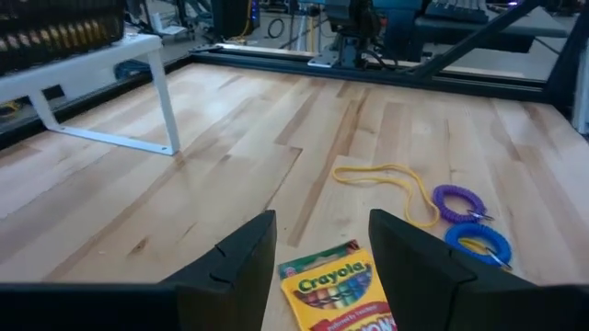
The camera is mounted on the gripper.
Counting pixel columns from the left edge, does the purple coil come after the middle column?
yes
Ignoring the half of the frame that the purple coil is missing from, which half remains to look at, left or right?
right
